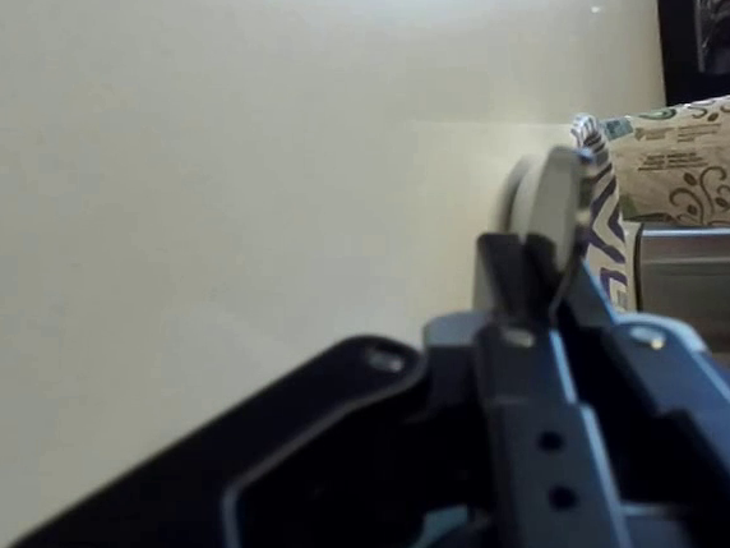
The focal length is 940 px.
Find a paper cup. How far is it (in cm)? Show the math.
Position in the image: (693, 151)
Endpoints: (684, 105), (710, 225)
Apparent size = sqrt((710 - 684)**2 + (225 - 105)**2) = 123 px
True size ~ 7.1 cm
Depth = focal length * true size / apparent size = 940 * 7.1 / 123 = 54.3 cm
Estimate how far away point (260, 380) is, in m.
0.241
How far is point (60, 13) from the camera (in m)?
0.179
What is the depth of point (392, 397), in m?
0.116
